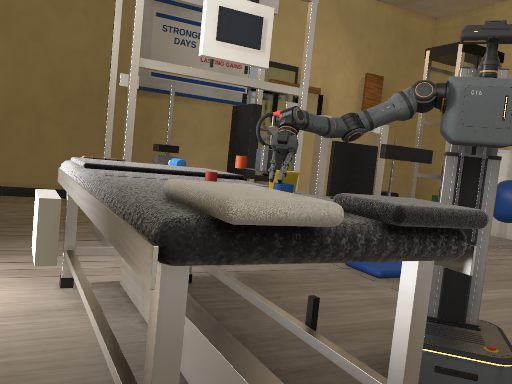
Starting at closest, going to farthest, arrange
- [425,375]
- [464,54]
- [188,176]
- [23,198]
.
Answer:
[425,375] < [188,176] < [464,54] < [23,198]

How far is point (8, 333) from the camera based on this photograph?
194.9cm

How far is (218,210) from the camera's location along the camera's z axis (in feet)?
2.691

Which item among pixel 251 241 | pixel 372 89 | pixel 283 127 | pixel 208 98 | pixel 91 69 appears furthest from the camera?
pixel 372 89

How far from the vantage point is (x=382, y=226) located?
3.551 ft

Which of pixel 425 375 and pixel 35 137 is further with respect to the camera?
pixel 35 137

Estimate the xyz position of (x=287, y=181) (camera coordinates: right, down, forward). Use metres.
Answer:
(0.122, -0.041, 1.796)

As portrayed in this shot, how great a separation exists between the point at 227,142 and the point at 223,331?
6092 millimetres

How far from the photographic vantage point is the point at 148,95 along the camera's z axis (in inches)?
271.80

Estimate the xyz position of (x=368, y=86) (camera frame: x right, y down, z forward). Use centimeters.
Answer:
(208.4, -195.4, 855.7)

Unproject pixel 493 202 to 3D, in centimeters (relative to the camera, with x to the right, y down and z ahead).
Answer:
(92.7, 4.1, 180.3)

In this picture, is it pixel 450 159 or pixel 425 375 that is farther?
pixel 450 159

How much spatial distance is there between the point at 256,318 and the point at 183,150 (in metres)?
5.118

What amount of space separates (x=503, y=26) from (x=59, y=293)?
95.14 inches

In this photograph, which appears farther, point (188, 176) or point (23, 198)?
point (23, 198)

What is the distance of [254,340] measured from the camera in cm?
214.1

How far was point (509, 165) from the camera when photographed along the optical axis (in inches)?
276.73

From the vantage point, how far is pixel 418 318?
127.1 cm

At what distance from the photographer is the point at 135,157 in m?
6.919

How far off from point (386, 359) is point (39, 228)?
1721 millimetres

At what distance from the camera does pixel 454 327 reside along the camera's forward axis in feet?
6.051

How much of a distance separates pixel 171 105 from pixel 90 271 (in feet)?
4.780

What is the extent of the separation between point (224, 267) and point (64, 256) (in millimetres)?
1226
